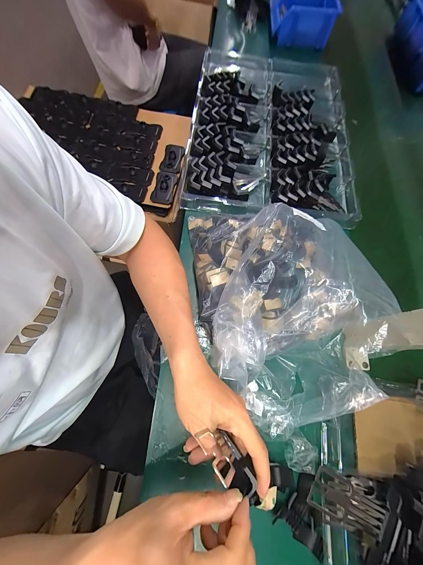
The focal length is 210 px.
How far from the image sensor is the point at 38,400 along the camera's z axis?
29.3 cm

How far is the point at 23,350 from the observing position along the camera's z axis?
9.49 inches

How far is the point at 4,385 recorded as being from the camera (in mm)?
222

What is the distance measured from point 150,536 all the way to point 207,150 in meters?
0.551

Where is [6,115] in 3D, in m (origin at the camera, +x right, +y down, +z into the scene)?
(-0.171, -0.138, 0.174)

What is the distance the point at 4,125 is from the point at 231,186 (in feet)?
1.064

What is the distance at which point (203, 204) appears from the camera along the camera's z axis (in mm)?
421

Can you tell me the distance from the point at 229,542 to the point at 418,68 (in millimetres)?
1134

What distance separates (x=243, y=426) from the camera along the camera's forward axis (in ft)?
0.765

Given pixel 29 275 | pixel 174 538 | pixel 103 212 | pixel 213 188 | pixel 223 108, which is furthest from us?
pixel 223 108

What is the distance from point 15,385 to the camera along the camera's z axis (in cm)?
23.3

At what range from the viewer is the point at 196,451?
0.256 m

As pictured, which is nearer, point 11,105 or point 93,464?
point 11,105

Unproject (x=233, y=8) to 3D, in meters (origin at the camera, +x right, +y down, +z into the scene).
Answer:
(0.070, -0.863, 0.661)

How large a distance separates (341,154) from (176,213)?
1.418ft

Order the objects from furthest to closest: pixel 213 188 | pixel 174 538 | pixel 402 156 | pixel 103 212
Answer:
pixel 402 156 → pixel 213 188 → pixel 103 212 → pixel 174 538

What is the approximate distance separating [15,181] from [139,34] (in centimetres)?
97.6

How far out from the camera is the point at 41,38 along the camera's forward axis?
98.6cm

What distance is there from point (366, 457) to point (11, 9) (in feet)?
6.324

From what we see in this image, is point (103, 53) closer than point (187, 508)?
No

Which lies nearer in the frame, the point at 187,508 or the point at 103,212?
the point at 187,508

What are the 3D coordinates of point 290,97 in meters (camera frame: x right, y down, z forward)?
(0.187, -0.437, 0.494)

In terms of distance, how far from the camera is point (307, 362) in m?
0.333
